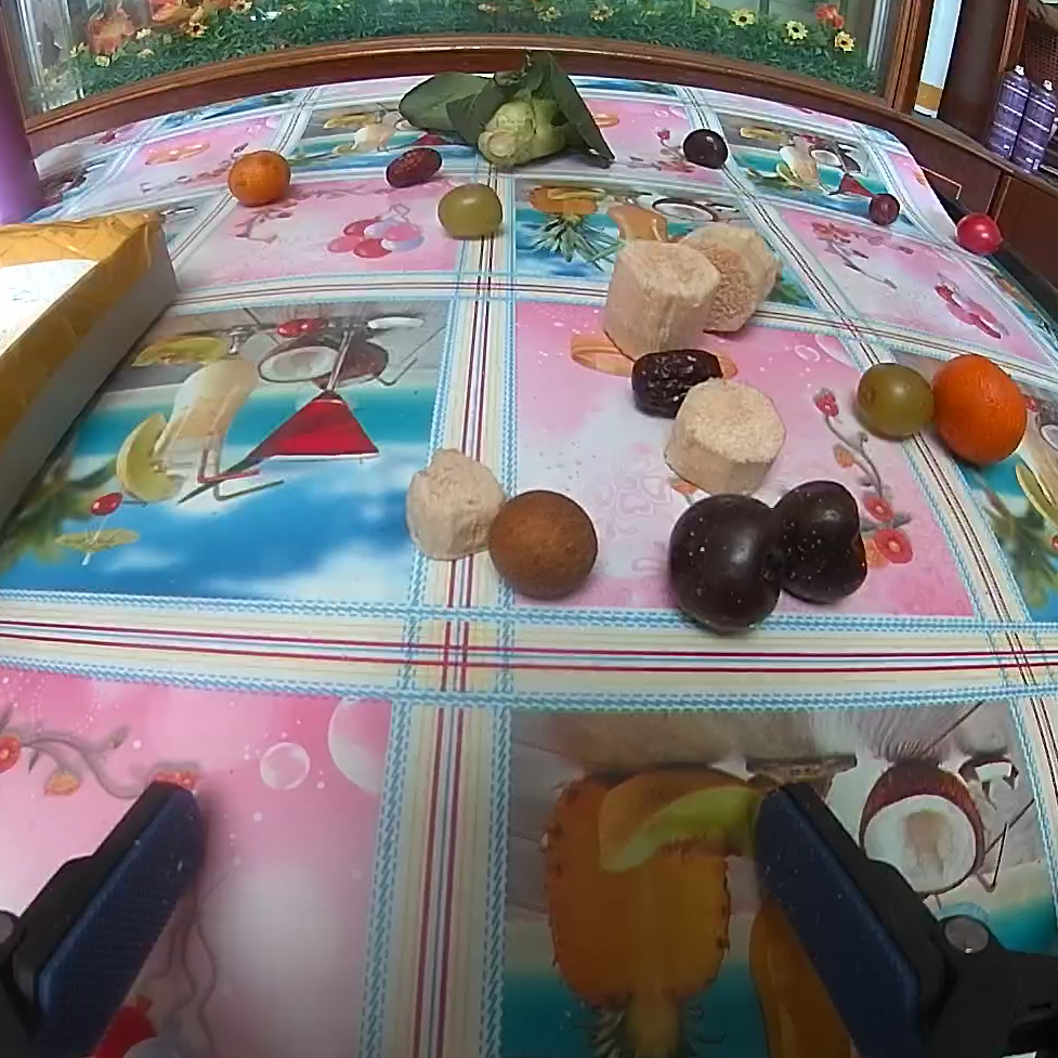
Q1. Which side of the small orange at [977, 409] is the midpoint between the brown round fruit at [538, 537] and the small orange at [977, 409], left or right?
A1. left

Q2. Which appears later when sweeping across the photo from right to left, the purple cylindrical flask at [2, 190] or the brown round fruit at [538, 537]?
A2. the purple cylindrical flask

Q3. In a depth image where larger numbers mean farther from the camera, which would have the larger value, the purple cylindrical flask or the brown round fruit at [538, 537]?
A3. the purple cylindrical flask

Q4. Is pulling the small orange at [977, 409] to the left in the photo a way to move it away from the purple cylindrical flask?
A4. no

Q5. For which would a laser rangefinder at the camera measure a longer light flight time: the purple cylindrical flask or the brown round fruit at [538, 537]?
A5. the purple cylindrical flask

Q6. Does a band rising from the image's bottom edge touch the purple cylindrical flask before it touches the brown round fruit at [538, 537]?
A6. no

